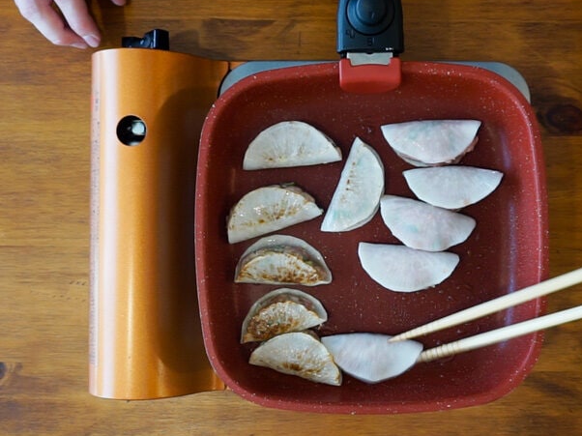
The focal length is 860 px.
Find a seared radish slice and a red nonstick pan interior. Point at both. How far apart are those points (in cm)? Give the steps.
Seared radish slice: pixel (372, 355), depth ≈ 66.0 cm
Red nonstick pan interior: pixel (352, 288), depth ≈ 67.6 cm
Gap in the image plane ≈ 5.3 cm
Depth gap = 67.6 - 66.0 = 1.6 cm
Distance = √(gap in the image plane² + depth gap²) = √(5.3² + 1.6²) = 5.5 cm
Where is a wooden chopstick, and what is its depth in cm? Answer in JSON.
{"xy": [549, 285], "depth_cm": 60.1}
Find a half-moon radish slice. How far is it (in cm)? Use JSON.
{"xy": [452, 185], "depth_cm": 66.9}
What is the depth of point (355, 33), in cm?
59.6
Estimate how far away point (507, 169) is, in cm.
67.4
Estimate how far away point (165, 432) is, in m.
0.691
